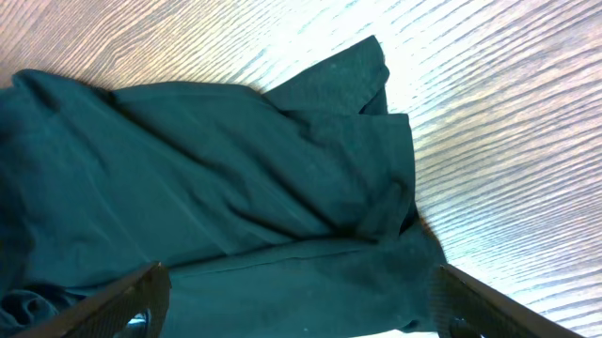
The fabric at x=235, y=183 is located 8.7 inches from the end effector's fingertips.
